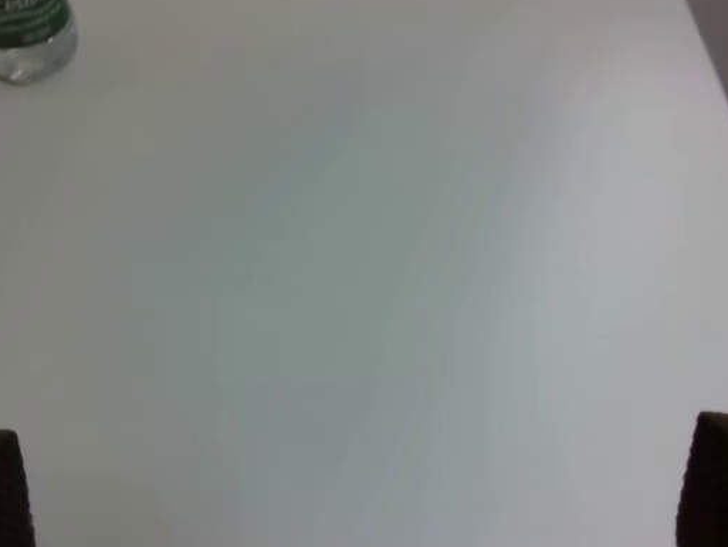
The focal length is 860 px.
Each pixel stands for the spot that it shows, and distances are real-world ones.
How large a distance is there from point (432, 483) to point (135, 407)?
0.132 metres

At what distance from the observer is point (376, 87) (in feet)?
1.710

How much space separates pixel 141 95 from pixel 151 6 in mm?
81

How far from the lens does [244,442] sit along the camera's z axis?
0.370m

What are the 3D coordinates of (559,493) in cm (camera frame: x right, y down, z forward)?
(8.4, 9.5, 37.6)

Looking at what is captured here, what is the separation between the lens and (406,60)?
1.774ft

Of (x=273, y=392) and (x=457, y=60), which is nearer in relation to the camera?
(x=273, y=392)

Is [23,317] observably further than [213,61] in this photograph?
No

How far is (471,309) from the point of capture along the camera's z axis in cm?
43.0

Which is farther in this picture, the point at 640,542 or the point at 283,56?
the point at 283,56

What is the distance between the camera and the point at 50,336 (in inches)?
15.26

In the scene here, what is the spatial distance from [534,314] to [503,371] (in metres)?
0.040

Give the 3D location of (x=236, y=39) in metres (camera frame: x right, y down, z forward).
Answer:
(-0.078, -0.143, 0.532)

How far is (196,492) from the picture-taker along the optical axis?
35.3cm

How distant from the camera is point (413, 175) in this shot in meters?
0.481

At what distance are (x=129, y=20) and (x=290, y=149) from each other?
141 mm

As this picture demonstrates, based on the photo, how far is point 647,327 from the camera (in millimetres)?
438

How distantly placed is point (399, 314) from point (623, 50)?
27.1cm

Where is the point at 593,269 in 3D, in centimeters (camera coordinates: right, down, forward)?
(12.0, -0.2, 45.7)

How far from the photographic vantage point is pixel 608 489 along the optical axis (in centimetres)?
38.1

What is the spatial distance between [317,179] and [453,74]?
5.04 inches

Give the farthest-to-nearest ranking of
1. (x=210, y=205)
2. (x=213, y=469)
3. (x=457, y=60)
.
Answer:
1. (x=457, y=60)
2. (x=210, y=205)
3. (x=213, y=469)

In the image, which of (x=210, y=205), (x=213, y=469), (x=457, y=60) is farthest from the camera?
(x=457, y=60)
